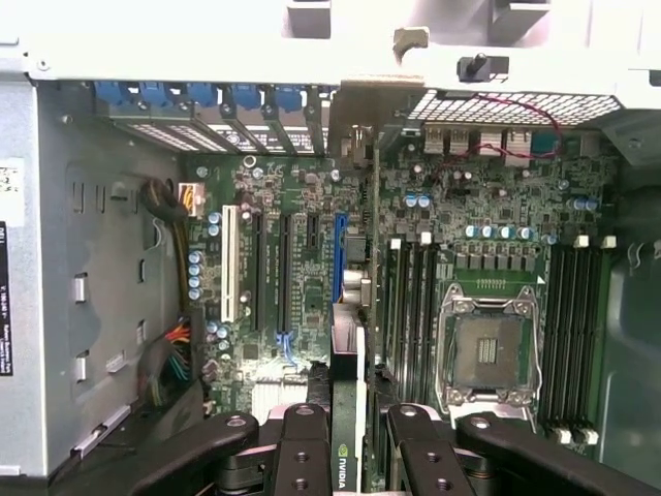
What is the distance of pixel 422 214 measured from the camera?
0.303 metres

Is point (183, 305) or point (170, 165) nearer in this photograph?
point (170, 165)

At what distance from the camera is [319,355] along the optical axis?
0.312m

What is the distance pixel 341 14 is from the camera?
0.307 meters

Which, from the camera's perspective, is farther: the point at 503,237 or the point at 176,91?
the point at 503,237

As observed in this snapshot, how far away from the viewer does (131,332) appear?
0.791ft

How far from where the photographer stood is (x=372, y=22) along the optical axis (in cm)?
30.7

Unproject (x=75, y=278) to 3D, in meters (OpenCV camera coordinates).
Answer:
(-0.118, 0.012, 0.187)

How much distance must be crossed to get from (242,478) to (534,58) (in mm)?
168

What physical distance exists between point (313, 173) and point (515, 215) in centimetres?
15.5

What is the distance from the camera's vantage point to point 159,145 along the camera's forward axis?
0.859 feet

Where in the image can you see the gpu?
(343, 459)

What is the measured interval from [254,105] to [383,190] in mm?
140

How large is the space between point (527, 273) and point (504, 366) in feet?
0.241

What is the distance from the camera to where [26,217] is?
6.37 inches

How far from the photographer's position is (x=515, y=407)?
1.015ft

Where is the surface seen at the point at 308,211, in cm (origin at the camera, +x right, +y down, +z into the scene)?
(-1.6, -3.1, 30.5)

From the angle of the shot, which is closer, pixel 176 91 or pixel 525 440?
pixel 525 440
